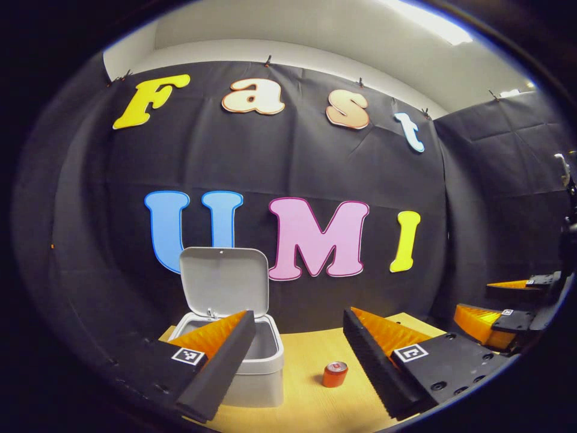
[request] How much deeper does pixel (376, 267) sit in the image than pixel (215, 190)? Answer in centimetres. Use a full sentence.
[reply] The depth gap between pixel (215, 190) and the farther pixel (376, 267) is 12.2cm.
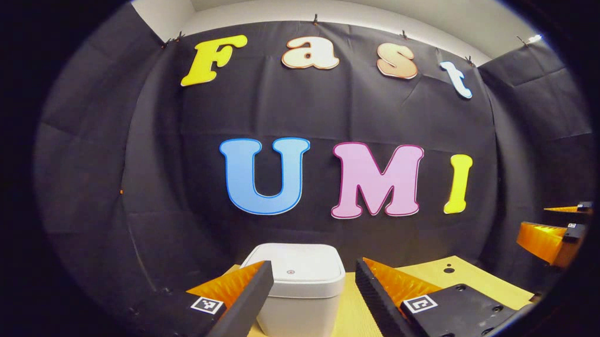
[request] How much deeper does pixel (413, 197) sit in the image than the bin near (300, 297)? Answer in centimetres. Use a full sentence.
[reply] The depth gap between the bin near (300, 297) and the farther pixel (413, 197) is 36.7cm.
